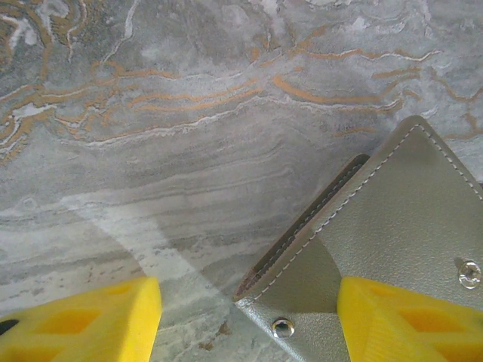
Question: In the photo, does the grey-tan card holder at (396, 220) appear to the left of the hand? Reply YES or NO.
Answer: NO

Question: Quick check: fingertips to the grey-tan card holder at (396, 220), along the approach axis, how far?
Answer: Roughly 0.4 inches ahead of the tips.

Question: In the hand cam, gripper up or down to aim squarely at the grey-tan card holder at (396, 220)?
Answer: Up, in the image.

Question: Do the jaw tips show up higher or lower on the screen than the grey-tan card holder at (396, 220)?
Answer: In the photo, the jaw tips appear lower than the grey-tan card holder at (396, 220).

